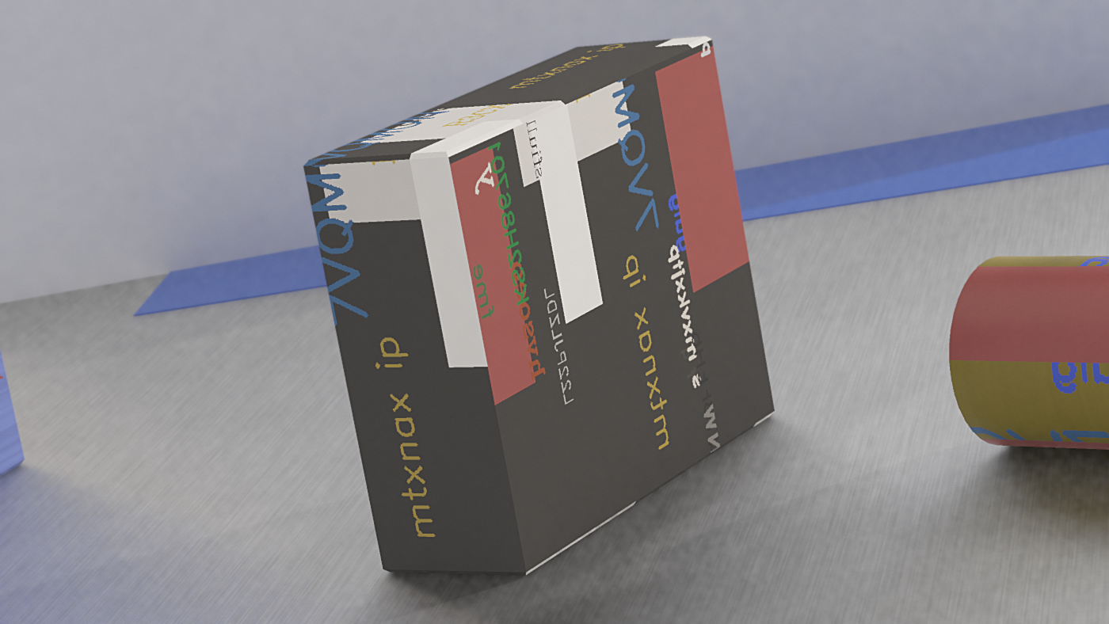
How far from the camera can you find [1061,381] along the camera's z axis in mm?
562

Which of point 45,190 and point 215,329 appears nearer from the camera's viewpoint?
point 215,329

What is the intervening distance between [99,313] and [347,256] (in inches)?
11.28

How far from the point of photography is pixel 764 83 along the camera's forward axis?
86.7 centimetres

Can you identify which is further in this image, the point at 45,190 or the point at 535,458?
the point at 45,190

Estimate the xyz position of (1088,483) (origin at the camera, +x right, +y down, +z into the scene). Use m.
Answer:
(0.088, 0.028, 0.560)

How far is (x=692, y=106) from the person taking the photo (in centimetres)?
61.4

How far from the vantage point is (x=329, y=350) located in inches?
29.75

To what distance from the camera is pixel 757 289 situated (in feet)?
2.425

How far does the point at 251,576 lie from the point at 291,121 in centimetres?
29.0

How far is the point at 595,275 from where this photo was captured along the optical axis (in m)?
0.585

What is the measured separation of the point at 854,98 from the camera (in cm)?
86.9

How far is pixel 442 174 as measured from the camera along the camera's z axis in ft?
1.806

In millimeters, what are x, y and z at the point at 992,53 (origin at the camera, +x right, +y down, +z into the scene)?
(113, -66, 867)

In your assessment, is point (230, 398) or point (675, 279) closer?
point (675, 279)

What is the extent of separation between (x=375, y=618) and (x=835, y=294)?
19.5cm

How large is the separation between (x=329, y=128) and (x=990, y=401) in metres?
0.329

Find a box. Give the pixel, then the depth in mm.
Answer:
(540,302), 570 mm
